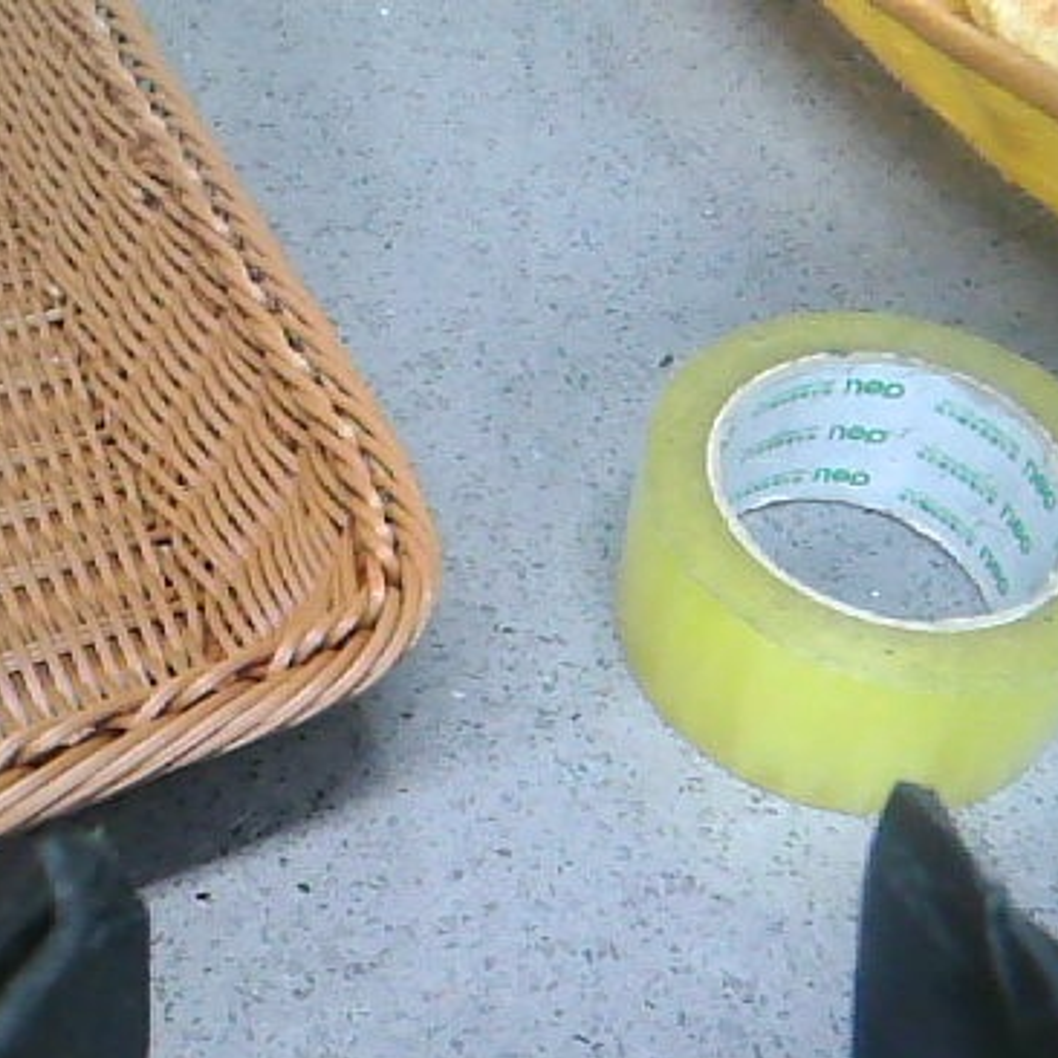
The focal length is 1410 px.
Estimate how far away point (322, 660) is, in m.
0.24
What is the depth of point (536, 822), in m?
0.30
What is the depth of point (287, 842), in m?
0.29
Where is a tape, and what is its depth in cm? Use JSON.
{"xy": [833, 700], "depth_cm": 28.2}
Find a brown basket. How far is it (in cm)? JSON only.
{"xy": [18, 504], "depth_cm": 32.6}
